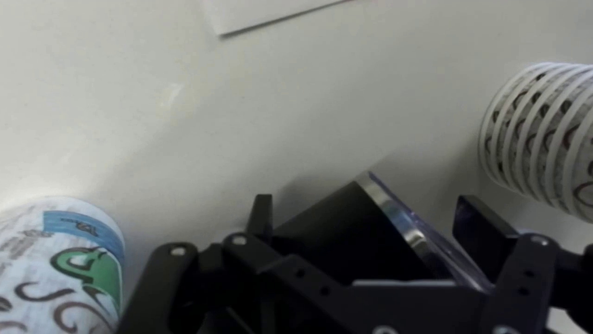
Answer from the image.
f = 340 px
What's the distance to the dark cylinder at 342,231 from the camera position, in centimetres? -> 14.6 cm
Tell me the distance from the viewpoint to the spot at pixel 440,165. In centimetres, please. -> 22.3 cm
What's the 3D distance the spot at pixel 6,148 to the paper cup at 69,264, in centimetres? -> 6.9 cm
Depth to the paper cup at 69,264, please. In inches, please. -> 4.7 in
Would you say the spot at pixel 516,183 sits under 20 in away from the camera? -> yes
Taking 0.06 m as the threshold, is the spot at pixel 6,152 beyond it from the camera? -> yes
